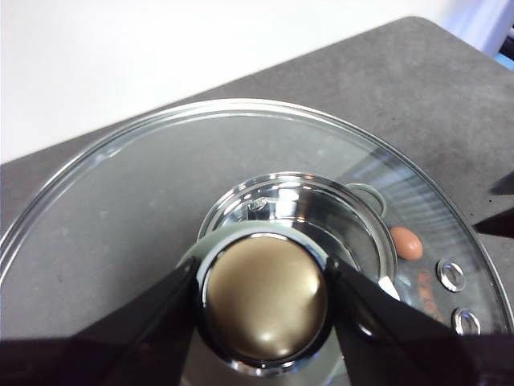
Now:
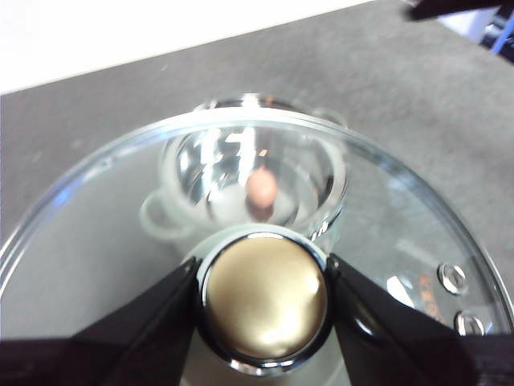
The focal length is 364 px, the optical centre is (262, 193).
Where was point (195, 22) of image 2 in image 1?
[214, 71]
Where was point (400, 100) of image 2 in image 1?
[432, 143]
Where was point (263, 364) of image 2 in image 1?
moved
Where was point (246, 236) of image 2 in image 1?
moved
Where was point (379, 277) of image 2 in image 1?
hidden
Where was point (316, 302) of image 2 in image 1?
moved
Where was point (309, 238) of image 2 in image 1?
hidden
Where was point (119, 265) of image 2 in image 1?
hidden
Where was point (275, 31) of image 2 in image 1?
[294, 70]
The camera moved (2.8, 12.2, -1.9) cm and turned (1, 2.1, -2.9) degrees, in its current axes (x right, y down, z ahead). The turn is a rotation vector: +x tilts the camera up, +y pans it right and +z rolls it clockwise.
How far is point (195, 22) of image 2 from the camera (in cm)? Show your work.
Same point in image 1: (214, 71)
Lens distortion: small
With the camera's turn undone = (214, 71) rotated by (-1, -2.1, 2.9) degrees = (207, 75)
Shift in y = 75 - 22 = 53 px
Pixels from centre = 75 - 193 = -118 px
Depth = (focal length · move down - pixels from centre · move ahead) / shift = (364 · 12.2 - (-118) · (-1.9)) / 53 = (4440.8 - 224.2) / 53 = 4216.6 / 53 = 79.6 cm
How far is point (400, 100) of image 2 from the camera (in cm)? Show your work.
Same point in image 1: (432, 143)
Lens distortion: small
With the camera's turn undone = (432, 143) rotated by (-1, -2.1, 2.9) degrees = (418, 158)
Shift in y = 158 - 100 = 58 px
Pixels from centre = 158 - 193 = -35 px
Depth = (focal length · move down - pixels from centre · move ahead) / shift = (364 · 12.2 - (-35) · (-1.9)) / 58 = (4440.8 - 66.5) / 58 = 4374.3 / 58 = 75.4 cm
